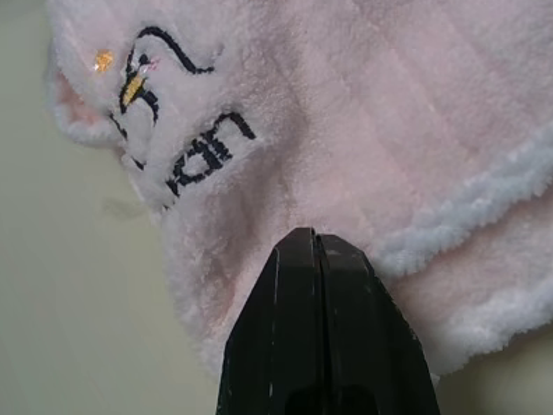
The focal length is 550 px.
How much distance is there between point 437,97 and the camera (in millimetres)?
115

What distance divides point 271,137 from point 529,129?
0.053 m

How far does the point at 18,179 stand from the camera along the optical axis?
0.220m

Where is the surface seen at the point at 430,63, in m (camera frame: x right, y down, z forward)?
(0.032, -0.030, 0.116)

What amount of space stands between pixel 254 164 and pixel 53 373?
0.362ft

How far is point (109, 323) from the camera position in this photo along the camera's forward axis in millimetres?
182

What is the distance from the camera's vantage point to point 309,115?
0.124 m

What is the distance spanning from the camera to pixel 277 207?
0.126 metres

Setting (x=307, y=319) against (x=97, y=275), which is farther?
(x=97, y=275)

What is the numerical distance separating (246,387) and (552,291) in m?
0.071

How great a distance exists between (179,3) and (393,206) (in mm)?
68

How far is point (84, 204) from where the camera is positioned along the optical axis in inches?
8.11

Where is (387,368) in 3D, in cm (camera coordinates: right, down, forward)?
(1.6, 2.3, 8.0)

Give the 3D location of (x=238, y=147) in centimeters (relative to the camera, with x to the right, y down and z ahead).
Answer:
(-0.8, -1.3, 12.1)

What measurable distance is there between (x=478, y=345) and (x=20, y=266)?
0.529 ft

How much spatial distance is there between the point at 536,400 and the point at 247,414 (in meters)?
0.099

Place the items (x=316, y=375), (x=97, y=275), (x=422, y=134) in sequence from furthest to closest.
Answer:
(x=97, y=275) → (x=422, y=134) → (x=316, y=375)

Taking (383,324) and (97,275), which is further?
(97,275)

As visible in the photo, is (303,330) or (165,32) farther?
(165,32)

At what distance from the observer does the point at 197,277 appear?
123 mm

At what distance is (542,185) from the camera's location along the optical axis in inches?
4.37

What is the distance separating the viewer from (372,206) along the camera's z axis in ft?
0.393

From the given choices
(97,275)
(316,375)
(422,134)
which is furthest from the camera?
(97,275)
